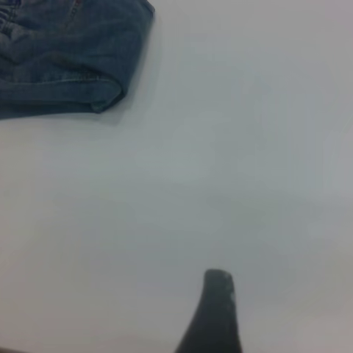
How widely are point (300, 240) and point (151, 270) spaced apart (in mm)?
151

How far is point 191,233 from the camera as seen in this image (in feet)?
1.491

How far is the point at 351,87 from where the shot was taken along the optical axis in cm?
55.9

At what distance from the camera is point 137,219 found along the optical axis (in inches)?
18.31

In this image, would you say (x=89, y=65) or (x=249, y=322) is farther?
(x=89, y=65)

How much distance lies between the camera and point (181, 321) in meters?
0.408

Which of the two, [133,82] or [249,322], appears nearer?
[249,322]

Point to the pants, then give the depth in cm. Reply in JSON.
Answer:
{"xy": [45, 52], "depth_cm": 55.1}

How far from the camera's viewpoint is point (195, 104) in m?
0.551

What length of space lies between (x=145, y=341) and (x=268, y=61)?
384 mm

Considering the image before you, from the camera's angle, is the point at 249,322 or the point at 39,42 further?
the point at 39,42

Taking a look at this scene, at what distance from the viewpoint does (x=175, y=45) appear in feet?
2.013

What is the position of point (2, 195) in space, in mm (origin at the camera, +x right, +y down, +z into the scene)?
(-188, 20, 488)

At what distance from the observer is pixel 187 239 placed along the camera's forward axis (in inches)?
17.74

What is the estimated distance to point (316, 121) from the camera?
52.9cm

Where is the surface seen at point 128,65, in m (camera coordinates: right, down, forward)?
(-0.057, -0.133, 0.540)

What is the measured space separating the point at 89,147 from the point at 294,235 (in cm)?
24.8

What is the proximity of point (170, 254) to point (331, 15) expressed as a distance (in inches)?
16.87
